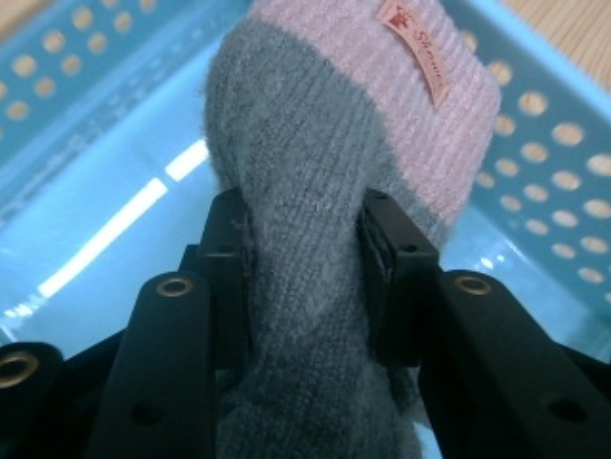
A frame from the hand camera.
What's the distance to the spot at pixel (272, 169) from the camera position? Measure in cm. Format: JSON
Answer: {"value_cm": 9.6}
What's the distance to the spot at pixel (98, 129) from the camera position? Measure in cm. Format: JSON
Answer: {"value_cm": 19.2}
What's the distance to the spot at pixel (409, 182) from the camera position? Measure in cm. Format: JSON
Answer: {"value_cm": 11.7}
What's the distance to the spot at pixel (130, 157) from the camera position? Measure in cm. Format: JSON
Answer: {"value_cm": 19.2}
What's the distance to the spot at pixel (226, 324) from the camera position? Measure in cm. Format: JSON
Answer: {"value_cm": 7.9}
